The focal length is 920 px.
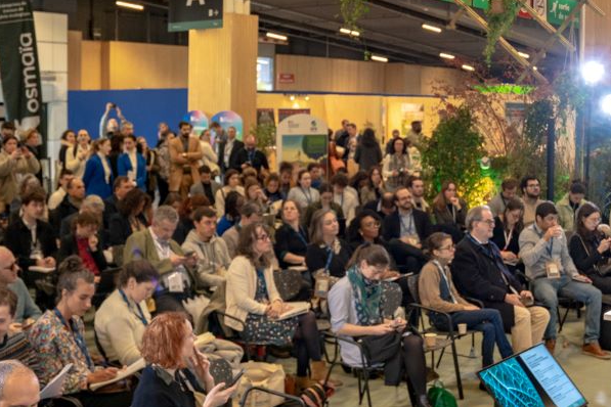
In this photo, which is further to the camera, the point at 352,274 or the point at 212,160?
the point at 212,160

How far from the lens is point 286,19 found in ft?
79.8

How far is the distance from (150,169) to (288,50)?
18.0 metres

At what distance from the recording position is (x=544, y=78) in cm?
1108

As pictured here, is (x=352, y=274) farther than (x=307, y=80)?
No

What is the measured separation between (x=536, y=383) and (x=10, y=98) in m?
6.65

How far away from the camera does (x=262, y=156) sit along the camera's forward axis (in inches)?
493

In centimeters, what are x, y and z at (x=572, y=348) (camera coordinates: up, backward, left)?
(-119, -740, -219)

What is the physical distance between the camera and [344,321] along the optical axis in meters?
5.68

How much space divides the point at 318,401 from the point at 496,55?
17.1 meters

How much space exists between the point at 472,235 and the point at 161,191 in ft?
18.5

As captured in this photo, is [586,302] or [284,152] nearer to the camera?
[586,302]

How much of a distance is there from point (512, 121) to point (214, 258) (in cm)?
557

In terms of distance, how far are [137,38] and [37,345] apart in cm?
2117

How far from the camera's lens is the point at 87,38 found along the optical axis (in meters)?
23.7

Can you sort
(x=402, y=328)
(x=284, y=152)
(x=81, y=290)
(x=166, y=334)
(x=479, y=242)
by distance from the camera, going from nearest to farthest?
(x=166, y=334) < (x=81, y=290) < (x=402, y=328) < (x=479, y=242) < (x=284, y=152)

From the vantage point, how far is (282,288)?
6.21m

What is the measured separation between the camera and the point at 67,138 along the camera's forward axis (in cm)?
1192

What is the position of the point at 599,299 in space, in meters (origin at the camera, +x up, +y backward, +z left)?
(-0.77, -7.16, -2.34)

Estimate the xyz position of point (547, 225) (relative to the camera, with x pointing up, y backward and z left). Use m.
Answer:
(-0.18, -7.31, -1.96)

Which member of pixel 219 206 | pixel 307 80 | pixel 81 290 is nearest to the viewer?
pixel 81 290

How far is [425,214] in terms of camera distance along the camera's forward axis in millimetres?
8477

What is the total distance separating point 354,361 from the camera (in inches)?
221
